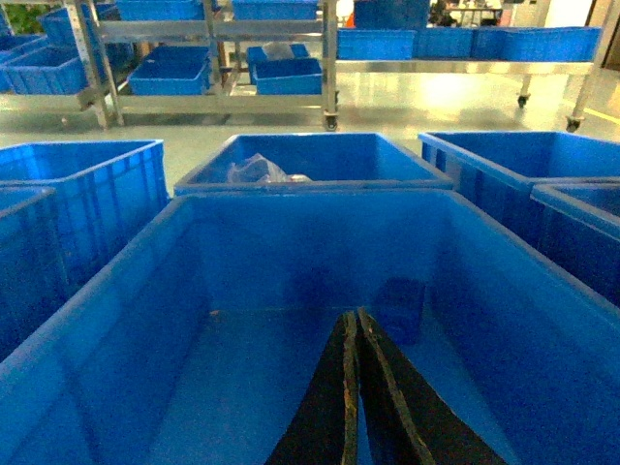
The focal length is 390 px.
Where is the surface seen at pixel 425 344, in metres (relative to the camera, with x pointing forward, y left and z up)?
(0.430, -0.118, -0.112)

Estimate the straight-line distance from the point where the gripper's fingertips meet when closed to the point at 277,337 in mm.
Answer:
369

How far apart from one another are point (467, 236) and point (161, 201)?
69.2 cm

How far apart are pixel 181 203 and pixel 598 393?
0.384 metres

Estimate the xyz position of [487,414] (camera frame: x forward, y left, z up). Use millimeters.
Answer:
(341, -148, -150)

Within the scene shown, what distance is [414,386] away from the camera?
7.3 cm

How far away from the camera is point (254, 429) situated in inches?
13.51

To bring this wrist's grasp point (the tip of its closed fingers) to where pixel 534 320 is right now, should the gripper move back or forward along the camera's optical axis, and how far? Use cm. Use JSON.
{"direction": "forward", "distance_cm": 17.4}

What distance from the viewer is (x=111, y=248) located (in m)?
0.648

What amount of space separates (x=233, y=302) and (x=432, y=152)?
0.552m

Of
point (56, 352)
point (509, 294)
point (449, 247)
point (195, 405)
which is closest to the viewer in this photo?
point (56, 352)

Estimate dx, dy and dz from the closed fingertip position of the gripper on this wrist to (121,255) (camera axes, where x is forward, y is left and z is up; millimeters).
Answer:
(193, 156, 13)

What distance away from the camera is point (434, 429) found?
0.210 ft

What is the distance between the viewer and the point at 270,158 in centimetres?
90.2

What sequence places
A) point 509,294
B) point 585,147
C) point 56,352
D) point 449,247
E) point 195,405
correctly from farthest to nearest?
1. point 585,147
2. point 449,247
3. point 195,405
4. point 509,294
5. point 56,352

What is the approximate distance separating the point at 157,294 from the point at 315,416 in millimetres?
310

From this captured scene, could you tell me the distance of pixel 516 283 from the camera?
11.71 inches

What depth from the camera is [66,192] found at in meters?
0.521

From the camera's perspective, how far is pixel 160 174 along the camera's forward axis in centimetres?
86.4

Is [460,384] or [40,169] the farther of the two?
[40,169]

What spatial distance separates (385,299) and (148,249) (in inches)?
9.88

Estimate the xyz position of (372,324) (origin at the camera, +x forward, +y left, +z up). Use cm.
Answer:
(9.3, -1.3, -1.9)

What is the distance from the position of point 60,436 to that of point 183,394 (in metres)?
0.178

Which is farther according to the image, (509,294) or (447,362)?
(447,362)

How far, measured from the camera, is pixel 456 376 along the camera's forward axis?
38.5cm

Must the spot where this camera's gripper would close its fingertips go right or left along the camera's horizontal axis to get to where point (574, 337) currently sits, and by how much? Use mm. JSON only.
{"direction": "right", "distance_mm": 146}
